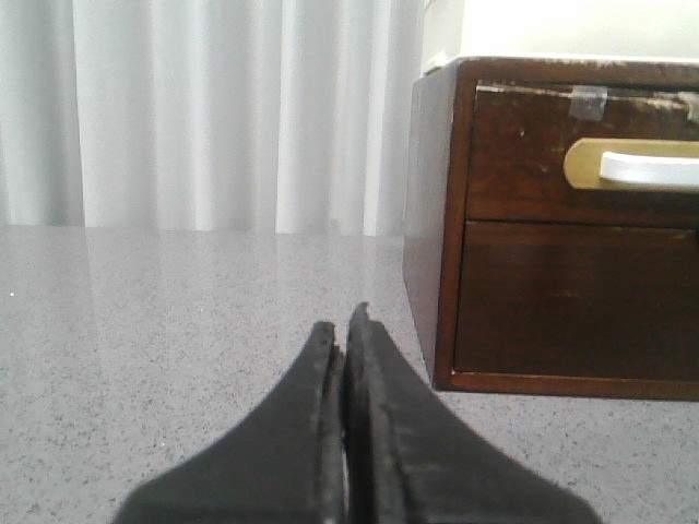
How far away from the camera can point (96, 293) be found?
1.717 ft

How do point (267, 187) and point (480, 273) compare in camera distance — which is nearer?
point (480, 273)

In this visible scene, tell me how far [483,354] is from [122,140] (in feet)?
2.014

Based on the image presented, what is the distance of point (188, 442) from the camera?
0.969 ft

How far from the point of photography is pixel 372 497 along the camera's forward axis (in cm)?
7.3

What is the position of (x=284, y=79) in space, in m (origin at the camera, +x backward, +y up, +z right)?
(-0.744, 0.220, -0.091)

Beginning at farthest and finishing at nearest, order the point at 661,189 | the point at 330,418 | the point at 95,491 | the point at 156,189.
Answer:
the point at 156,189, the point at 661,189, the point at 95,491, the point at 330,418

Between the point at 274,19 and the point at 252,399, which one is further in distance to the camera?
the point at 274,19

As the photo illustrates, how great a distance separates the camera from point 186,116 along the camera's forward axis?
2.463 feet

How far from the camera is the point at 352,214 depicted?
2.599ft

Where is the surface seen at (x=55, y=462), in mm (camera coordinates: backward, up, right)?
(-277, -115, -152)

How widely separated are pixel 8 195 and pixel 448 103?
0.706 meters

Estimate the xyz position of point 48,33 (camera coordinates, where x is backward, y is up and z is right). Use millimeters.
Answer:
(-728, 276, -407)

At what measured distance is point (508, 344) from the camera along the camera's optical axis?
349 millimetres

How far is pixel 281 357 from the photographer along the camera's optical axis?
15.69 inches

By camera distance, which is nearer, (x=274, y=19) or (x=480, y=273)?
(x=480, y=273)

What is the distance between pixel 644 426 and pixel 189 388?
284mm

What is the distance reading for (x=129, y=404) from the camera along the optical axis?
332 mm

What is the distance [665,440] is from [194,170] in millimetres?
648

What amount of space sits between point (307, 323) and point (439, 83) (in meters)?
0.224

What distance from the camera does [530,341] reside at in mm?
348

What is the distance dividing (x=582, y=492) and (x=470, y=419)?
7.4 cm

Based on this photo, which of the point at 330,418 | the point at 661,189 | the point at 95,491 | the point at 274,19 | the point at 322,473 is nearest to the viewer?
the point at 322,473
